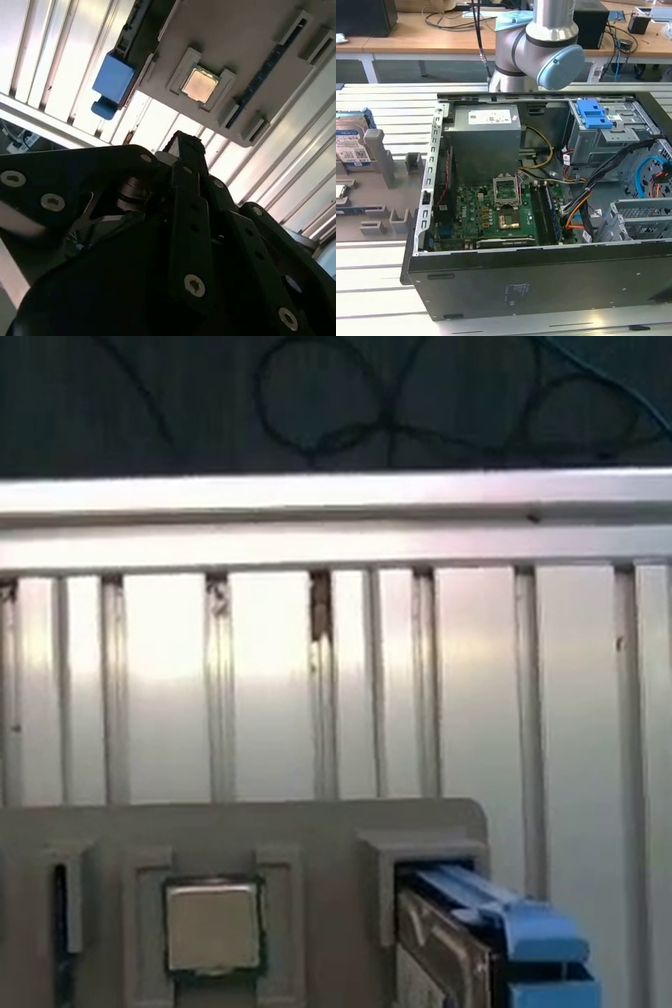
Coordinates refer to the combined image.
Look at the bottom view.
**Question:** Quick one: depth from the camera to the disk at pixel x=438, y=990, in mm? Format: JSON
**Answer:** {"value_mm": 256}

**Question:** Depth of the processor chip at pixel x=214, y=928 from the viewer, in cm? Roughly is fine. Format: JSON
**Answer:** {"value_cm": 34}

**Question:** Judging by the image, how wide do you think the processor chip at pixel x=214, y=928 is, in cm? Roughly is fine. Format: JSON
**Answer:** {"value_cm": 3}

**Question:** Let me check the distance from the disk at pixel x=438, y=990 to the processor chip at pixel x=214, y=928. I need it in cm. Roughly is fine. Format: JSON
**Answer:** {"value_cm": 11}

